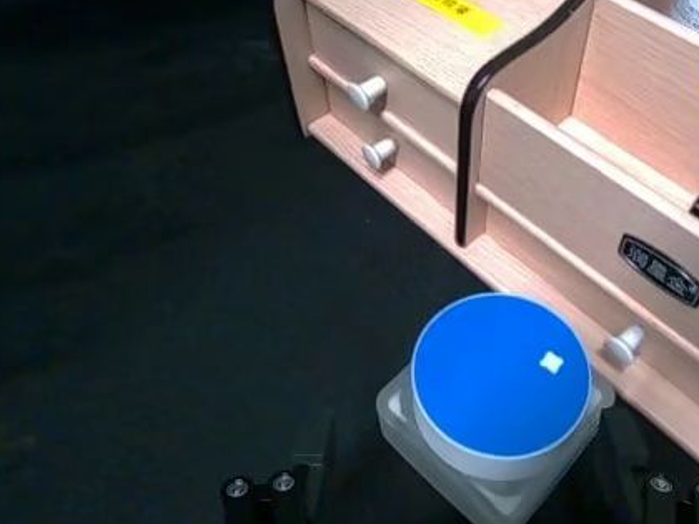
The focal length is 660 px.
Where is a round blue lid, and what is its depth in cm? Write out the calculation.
Position in the image: (501, 376)
Edge pixels: (411, 375), (589, 375)
Apparent size = 589 − 411 = 178 px
Physical size ≈ 5.3 cm
Distance = focal length × physical size / apparent size = 660 × 5.3 / 178 = 19.7 cm
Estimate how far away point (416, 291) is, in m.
0.28
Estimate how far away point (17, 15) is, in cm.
40.4
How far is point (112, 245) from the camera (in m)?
0.29
